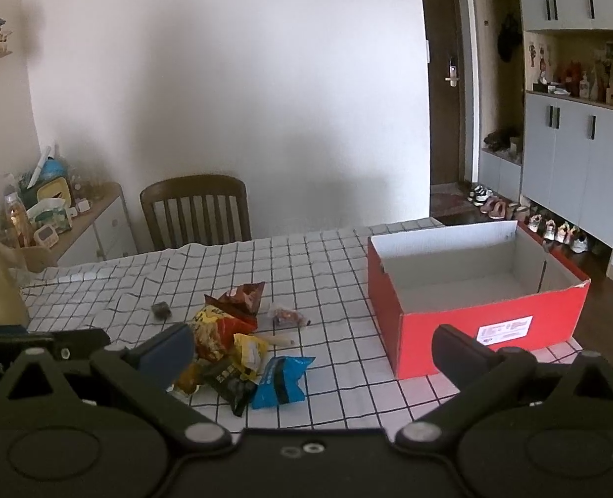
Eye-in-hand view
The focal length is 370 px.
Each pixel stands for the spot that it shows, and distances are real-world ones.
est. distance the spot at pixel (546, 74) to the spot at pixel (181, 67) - 246.3 centimeters
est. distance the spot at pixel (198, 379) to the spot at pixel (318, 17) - 126.4 centimeters
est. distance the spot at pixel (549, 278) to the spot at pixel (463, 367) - 49.9 centimeters
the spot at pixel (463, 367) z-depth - 10.0 centimeters
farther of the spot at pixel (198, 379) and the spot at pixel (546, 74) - The spot at pixel (546, 74)
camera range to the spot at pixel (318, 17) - 116.5 centimeters
